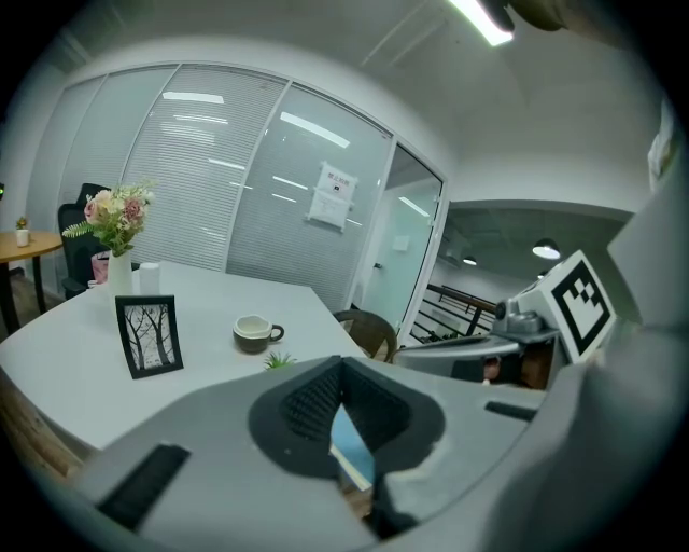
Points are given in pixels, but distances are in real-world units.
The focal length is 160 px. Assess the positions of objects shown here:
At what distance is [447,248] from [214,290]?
4.304m

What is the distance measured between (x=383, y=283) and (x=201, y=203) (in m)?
2.385

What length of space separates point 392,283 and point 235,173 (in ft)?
7.308

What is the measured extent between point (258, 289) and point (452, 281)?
14.203 ft

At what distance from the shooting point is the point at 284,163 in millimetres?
1025

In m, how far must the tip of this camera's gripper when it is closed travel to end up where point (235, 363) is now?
0.350

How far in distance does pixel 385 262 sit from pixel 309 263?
1.548 meters

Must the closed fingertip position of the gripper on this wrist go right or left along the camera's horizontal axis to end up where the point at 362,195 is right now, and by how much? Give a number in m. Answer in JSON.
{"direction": "right", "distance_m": 0.165}

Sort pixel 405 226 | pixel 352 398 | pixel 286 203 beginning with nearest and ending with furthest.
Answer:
pixel 352 398, pixel 286 203, pixel 405 226

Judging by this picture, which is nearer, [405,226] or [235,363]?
[235,363]

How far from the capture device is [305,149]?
1.049 m

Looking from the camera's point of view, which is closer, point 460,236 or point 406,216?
point 406,216

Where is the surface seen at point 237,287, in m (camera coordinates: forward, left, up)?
(0.737, 0.533, -0.056)

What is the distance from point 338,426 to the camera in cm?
22.7

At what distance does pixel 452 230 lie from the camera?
3.465 metres

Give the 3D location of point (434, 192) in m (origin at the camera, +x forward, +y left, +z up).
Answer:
(1.852, -1.220, 1.118)

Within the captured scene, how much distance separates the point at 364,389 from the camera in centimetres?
8.0

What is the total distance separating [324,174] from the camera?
1161 millimetres

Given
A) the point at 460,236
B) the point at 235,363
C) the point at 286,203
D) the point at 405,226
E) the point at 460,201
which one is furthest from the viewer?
the point at 460,236

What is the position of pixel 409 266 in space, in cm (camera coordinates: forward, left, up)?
(209.7, -90.5, 12.8)

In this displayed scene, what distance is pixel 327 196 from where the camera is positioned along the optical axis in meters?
1.224

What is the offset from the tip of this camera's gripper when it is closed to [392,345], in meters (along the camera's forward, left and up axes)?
(0.852, -0.308, -0.388)

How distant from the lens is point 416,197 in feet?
6.971

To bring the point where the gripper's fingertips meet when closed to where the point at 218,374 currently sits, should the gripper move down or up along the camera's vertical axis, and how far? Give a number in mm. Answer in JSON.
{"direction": "down", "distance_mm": 149}

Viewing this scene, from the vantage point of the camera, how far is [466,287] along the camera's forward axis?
3359 millimetres

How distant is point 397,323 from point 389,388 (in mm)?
2260

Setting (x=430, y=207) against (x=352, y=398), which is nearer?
(x=352, y=398)
